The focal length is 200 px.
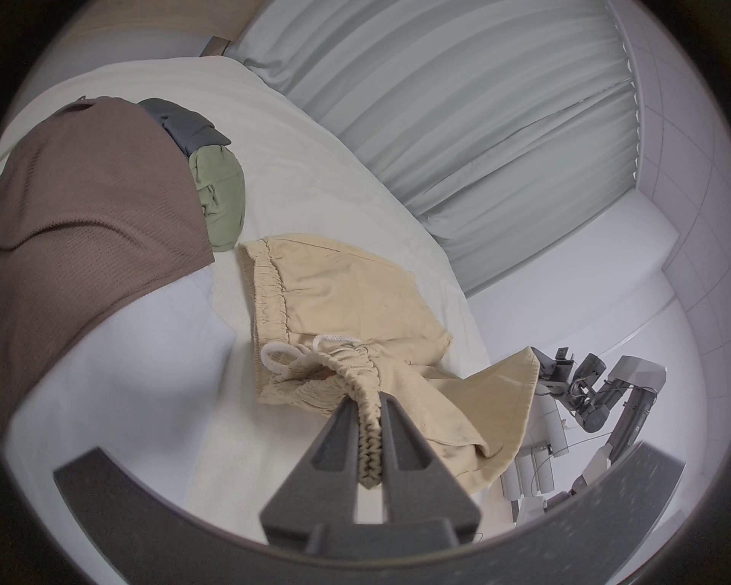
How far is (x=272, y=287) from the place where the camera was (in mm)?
181

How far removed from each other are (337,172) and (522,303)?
2.189 metres

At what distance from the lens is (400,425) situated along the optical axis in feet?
0.209

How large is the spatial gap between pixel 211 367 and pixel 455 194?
1.559 metres

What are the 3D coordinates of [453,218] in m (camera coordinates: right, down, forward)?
(0.658, -0.559, 1.351)

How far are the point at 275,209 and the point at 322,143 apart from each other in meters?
0.565

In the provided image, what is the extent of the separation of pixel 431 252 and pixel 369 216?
2.091 feet

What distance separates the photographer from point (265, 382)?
0.144 m

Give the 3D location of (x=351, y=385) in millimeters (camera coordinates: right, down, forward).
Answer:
(-6, 40, 80)

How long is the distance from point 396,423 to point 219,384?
13.9 cm

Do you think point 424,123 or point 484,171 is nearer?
point 424,123

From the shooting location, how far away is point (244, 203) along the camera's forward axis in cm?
20.8

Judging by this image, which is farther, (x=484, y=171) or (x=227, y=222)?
(x=484, y=171)

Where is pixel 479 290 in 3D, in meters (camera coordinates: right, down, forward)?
(1.294, -0.040, 2.057)

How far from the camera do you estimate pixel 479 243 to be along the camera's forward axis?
1.585m

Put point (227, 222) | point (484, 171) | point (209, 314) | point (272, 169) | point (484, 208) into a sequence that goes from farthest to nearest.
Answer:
point (484, 208) → point (484, 171) → point (272, 169) → point (227, 222) → point (209, 314)

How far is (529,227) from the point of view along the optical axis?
1408 mm

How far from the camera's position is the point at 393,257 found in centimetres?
53.3

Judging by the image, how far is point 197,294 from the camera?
12.0 centimetres

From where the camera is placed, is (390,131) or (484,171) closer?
(390,131)

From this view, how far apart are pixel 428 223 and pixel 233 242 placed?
4.673 ft

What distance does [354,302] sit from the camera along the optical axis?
27.3 centimetres

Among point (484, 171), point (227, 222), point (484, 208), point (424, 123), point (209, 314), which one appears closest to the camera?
point (209, 314)
